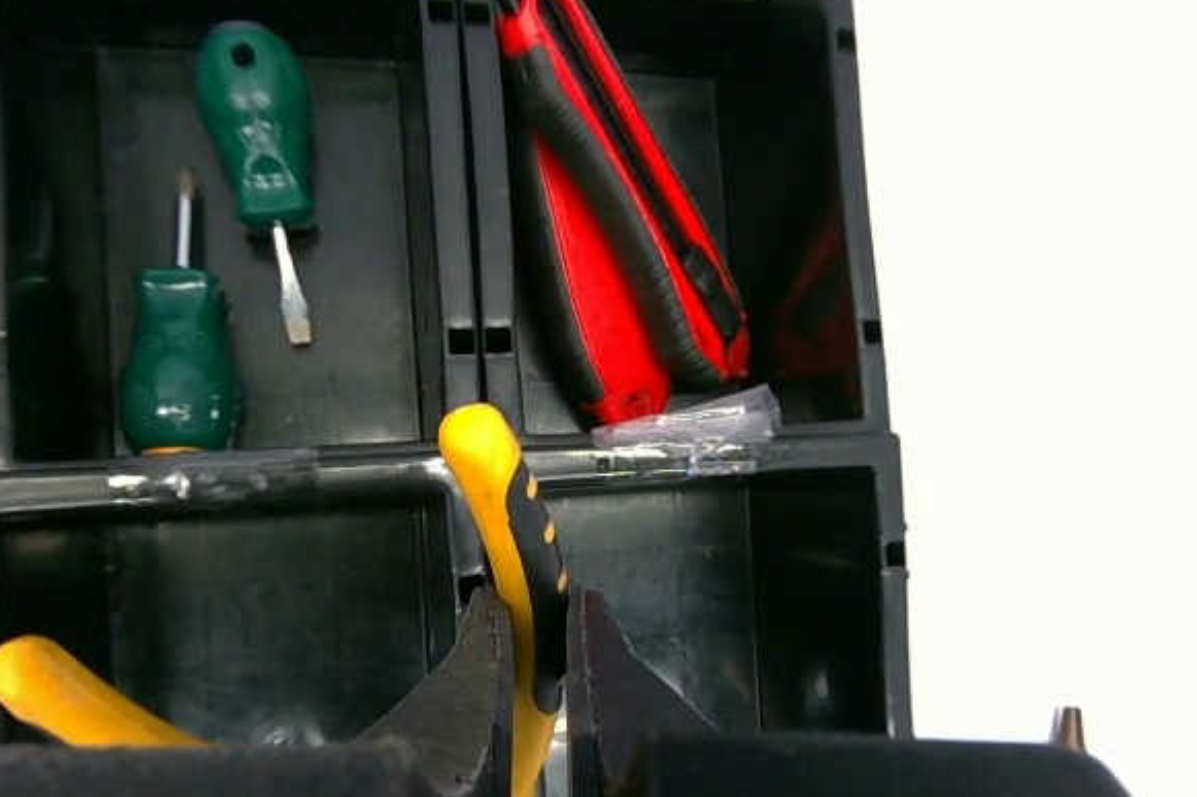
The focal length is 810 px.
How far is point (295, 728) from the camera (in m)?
0.26
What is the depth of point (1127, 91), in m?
0.37
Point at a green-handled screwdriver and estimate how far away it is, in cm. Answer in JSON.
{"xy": [256, 110], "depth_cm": 24.6}
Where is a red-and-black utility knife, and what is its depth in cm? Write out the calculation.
Pixel: (641, 295)
Edges: (524, 217), (669, 163)
Size in the image = √((669 − 524)² + (217 − 163)²) = 155 px
Real size ≈ 4.9 cm
Depth = focal length × real size / size in the image = 810 × 4.9 / 155 = 25.6 cm
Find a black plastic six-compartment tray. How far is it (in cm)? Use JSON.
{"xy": [740, 73], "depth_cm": 28.7}
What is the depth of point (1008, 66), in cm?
35.4
